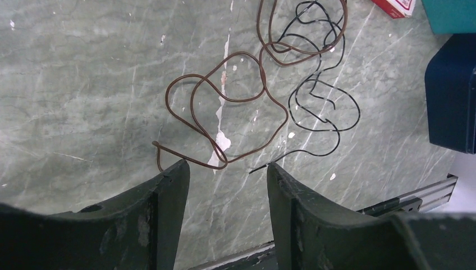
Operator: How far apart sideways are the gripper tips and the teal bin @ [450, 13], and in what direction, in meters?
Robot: Right by 0.258 meters
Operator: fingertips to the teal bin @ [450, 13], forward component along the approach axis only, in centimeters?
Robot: 21.6 centimeters
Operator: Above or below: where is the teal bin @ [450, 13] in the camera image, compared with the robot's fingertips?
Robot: Above
